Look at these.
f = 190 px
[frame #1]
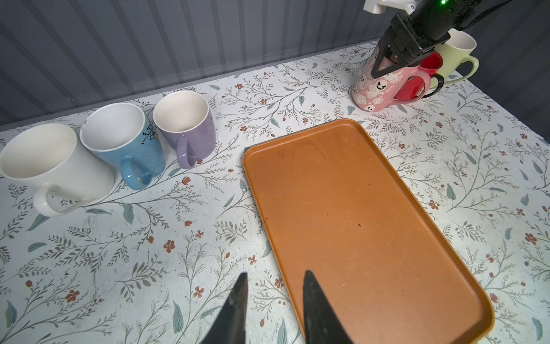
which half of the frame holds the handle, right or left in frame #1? left
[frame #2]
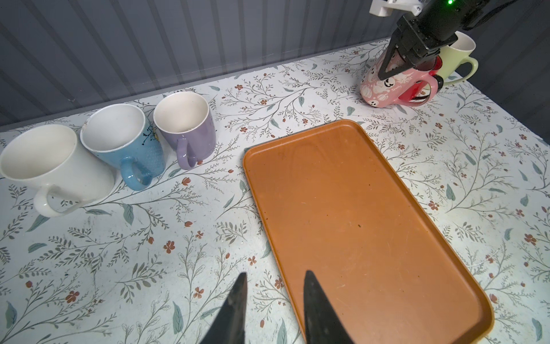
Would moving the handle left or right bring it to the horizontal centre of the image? right
